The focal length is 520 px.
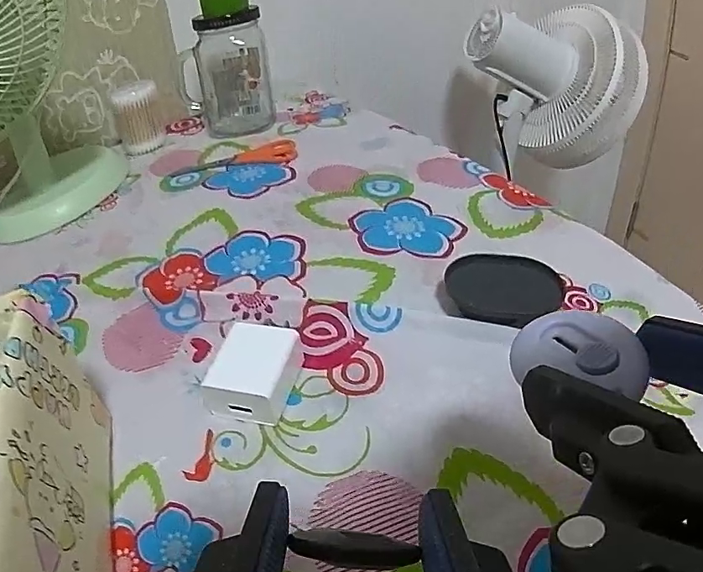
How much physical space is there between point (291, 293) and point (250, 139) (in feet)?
0.905

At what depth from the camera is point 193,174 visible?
484 millimetres

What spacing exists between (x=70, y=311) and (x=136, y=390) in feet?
0.366

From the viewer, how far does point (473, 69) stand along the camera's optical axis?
0.853 m

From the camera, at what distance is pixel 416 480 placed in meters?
0.219

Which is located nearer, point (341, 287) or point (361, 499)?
point (361, 499)

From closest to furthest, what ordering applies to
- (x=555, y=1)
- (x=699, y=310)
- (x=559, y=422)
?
(x=559, y=422) < (x=699, y=310) < (x=555, y=1)

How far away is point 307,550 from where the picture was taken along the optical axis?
0.362 feet

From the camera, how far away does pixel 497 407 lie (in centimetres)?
24.7

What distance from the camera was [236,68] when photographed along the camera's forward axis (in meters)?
0.501

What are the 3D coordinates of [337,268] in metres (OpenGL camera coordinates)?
(-0.009, 0.012, -0.343)

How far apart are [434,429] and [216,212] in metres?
0.268

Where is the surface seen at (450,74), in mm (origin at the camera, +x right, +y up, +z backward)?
(169, 373, -837)

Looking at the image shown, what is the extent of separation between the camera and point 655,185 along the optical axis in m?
1.142

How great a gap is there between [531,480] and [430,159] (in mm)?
327

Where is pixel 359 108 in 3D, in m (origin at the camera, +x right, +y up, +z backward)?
(0.009, 0.209, -0.583)

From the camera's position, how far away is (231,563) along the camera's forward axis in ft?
0.258

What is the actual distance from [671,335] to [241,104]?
49.5 centimetres

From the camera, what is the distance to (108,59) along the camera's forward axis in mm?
538

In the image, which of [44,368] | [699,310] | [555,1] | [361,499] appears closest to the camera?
[44,368]

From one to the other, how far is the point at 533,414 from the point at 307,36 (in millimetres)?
679

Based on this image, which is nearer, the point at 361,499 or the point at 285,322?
the point at 361,499

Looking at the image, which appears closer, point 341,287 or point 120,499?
point 120,499
